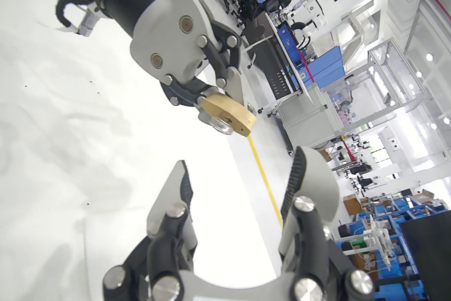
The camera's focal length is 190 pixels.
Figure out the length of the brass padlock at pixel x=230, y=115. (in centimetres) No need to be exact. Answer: I'd guess 5 centimetres.
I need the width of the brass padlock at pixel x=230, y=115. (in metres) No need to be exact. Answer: Best guess: 0.02 metres.
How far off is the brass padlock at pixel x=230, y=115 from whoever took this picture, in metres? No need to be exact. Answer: About 0.17 metres.
